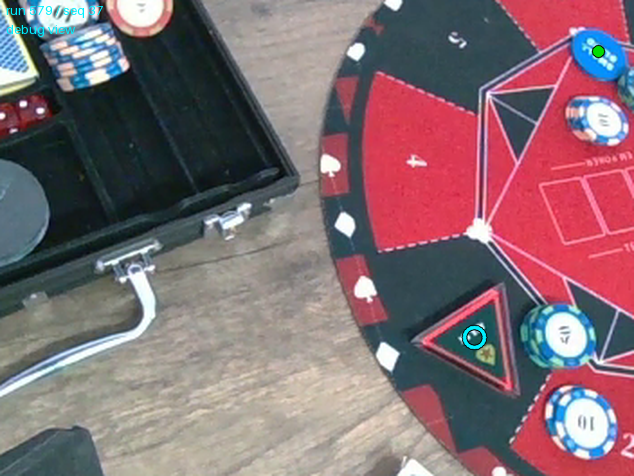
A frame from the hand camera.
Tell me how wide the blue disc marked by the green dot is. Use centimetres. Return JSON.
{"estimate_cm": 5.1}
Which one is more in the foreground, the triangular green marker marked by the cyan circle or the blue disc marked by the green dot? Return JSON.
{"estimate": "triangular green marker"}
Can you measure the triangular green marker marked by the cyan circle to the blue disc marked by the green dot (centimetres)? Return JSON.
{"estimate_cm": 26.6}
